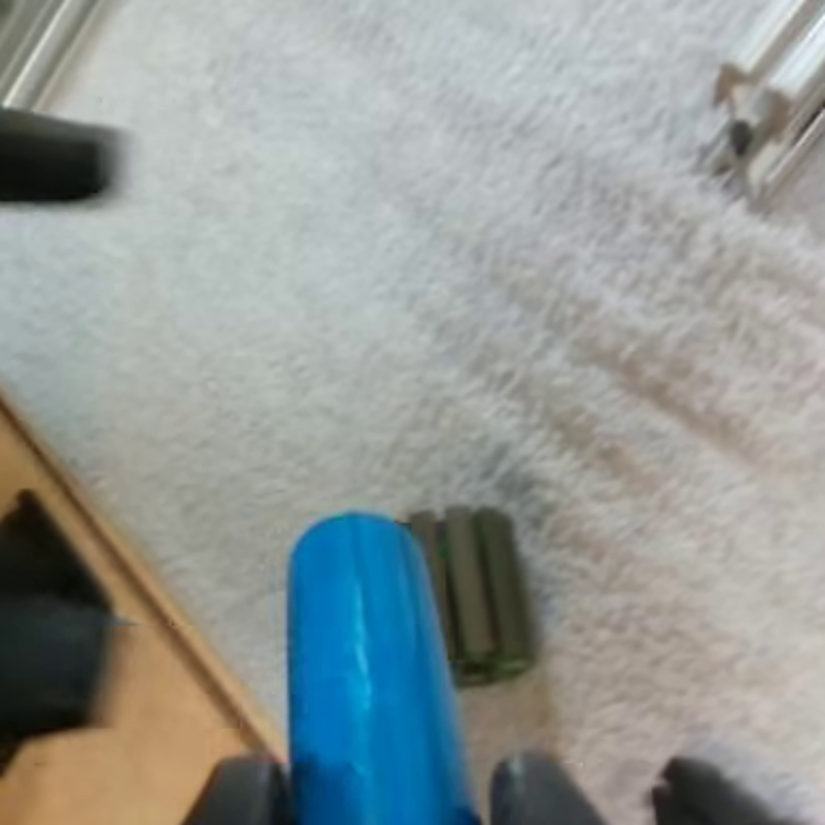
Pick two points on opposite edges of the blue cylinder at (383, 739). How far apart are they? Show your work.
True size ≈ 1.5 cm
Edge pixels: (292, 743), (459, 737)
Apparent size = √((459 - 292)² + (743 - 737)²) = 167 px
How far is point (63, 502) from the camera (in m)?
0.505
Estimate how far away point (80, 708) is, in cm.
15.2
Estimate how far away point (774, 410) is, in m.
0.332
